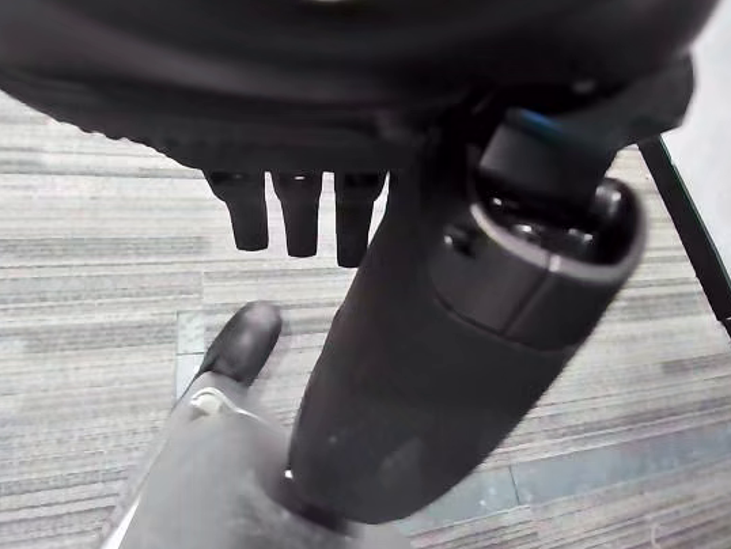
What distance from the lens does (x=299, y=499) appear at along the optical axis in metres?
0.214

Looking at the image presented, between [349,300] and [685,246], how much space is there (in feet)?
3.689

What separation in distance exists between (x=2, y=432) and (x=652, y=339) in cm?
109.5

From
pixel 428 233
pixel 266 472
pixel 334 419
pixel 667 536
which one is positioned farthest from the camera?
pixel 667 536

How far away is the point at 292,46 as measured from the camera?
5.1 cm

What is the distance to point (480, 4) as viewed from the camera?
1.84 inches

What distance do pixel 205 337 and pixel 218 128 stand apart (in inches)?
22.28

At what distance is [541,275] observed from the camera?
0.067 meters

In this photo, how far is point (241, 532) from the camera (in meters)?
0.192

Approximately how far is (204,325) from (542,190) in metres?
0.587

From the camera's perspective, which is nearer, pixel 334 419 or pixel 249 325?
pixel 334 419

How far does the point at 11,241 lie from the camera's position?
53.8 cm

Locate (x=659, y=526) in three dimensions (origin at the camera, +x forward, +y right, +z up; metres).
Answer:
(0.705, 0.493, -0.423)

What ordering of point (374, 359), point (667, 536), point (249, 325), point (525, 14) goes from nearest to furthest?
point (525, 14), point (374, 359), point (249, 325), point (667, 536)

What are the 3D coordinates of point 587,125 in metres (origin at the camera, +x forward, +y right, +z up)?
(0.061, 0.033, 0.022)

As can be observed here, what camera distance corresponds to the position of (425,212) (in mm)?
74

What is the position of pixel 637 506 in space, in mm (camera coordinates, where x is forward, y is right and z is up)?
(707, 457, -390)

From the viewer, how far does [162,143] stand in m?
0.069

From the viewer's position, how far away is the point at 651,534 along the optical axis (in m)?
0.695

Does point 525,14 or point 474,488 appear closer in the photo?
point 525,14

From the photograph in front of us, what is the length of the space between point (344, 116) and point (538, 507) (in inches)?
29.79

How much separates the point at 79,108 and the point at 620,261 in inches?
3.47

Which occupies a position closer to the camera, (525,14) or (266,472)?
(525,14)
